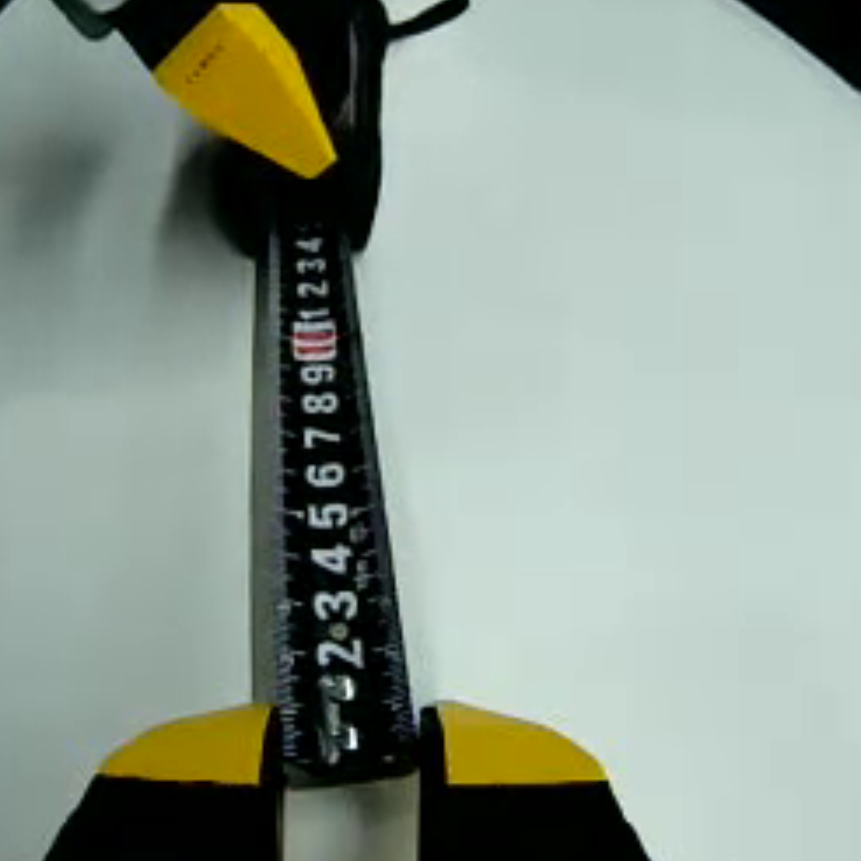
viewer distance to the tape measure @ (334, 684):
11.5 cm
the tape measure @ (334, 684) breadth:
2.4 cm
